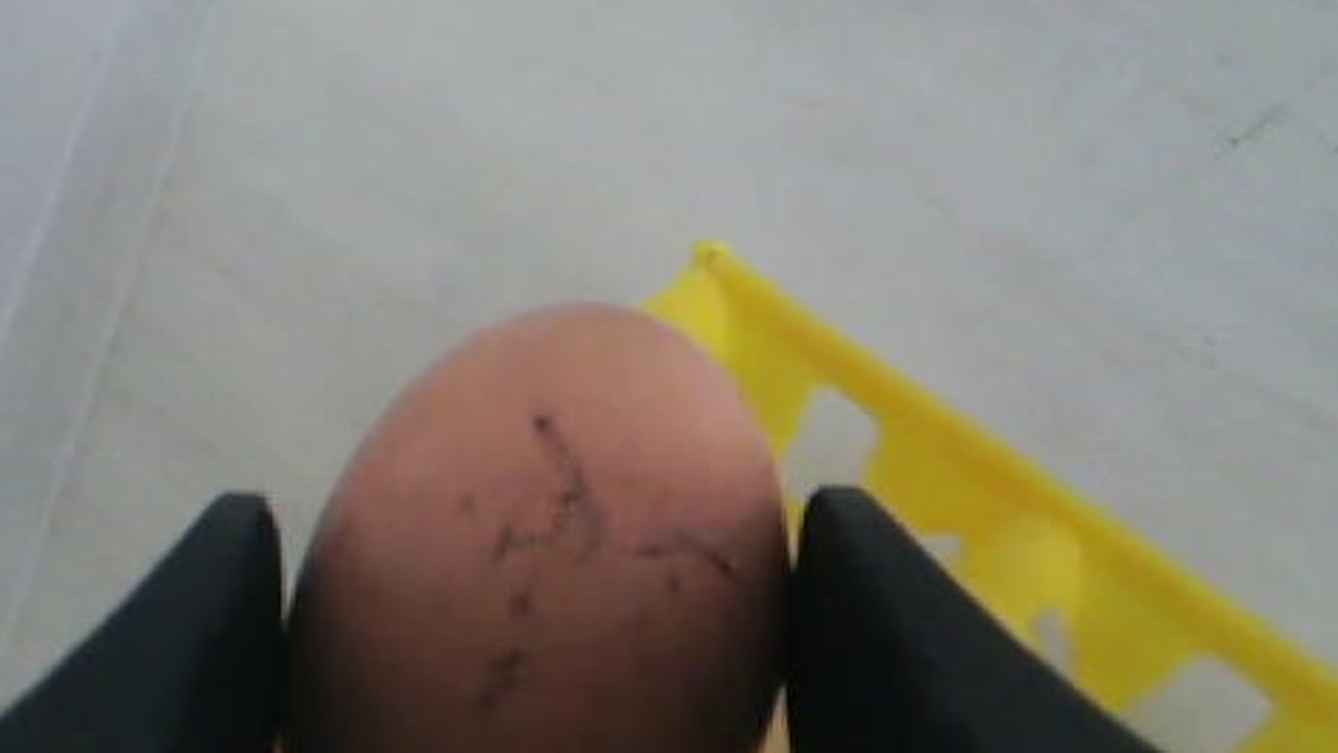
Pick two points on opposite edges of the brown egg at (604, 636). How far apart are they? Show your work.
Real span ≈ 3.9 cm
Opposite edges: (290, 622), (779, 645)
Span in pixels = √((779 - 290)² + (645 - 622)²) = 490 px
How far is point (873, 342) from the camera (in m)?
0.20
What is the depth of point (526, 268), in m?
0.20
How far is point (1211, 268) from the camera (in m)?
0.20
